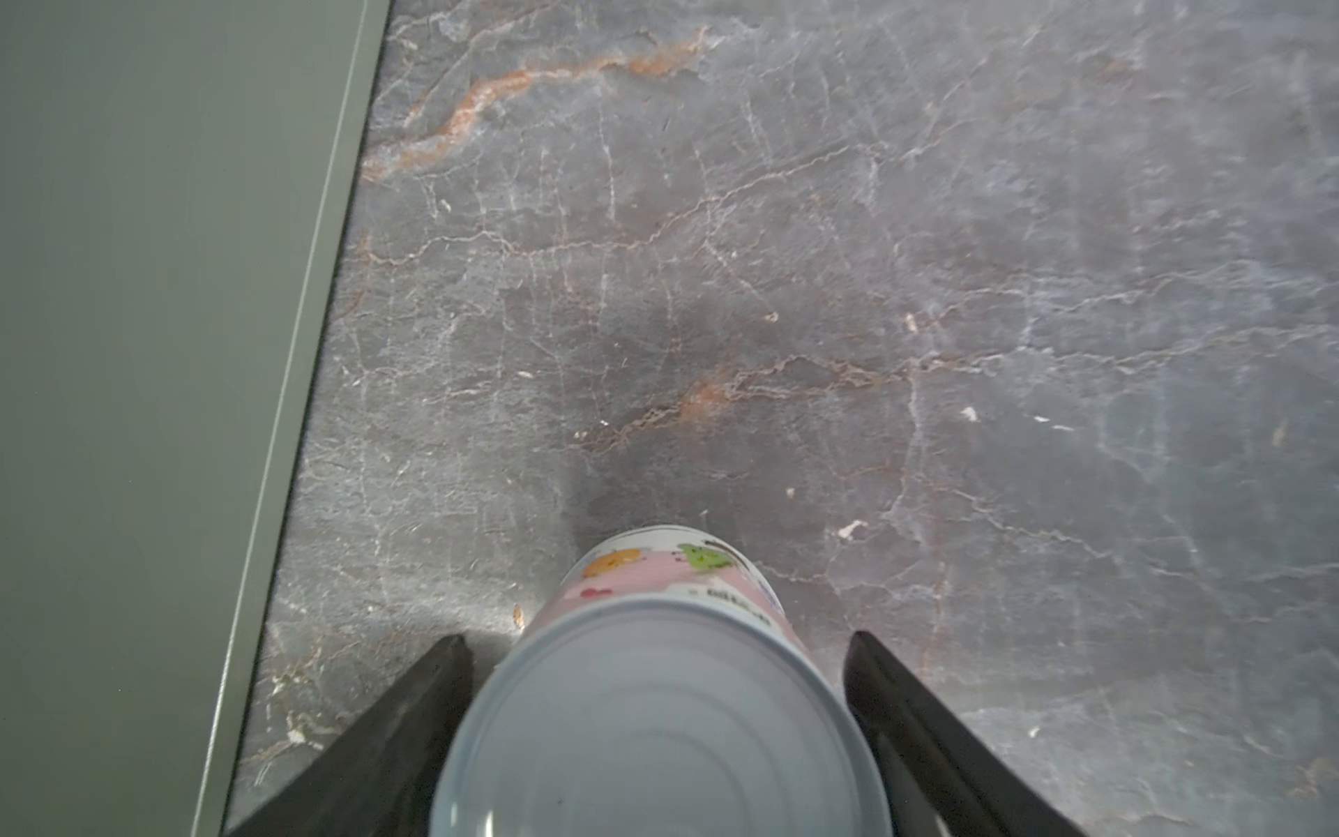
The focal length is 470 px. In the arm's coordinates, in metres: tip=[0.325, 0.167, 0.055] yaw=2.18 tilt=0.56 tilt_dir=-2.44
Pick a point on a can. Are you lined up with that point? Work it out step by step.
Can: at (588, 742)
Going straight down, the gripper lands at: (653, 667)
Gap right in the image ≈ -0.007 m
Gap up in the image ≈ 0.004 m
Image right, in the arm's axes = (cos(yaw), sin(yaw)) = (cos(2.18), sin(2.18)) = (-0.572, 0.820)
Image up, in the arm's axes = (-sin(yaw), cos(yaw)) = (-0.820, -0.572)
Move = gap right * image right + gap up * image up = -0.007 * (-0.572, 0.820) + 0.004 * (-0.820, -0.572) = (0.001, -0.008) m
Target = tip + move = (0.325, 0.167) + (0.001, -0.008) = (0.326, 0.159) m
Length of the move = sqrt(0.001^2 + (-0.008)^2) = 0.008 m
Lined up (within 0.02 m)? 0.008 < 0.02, so yes
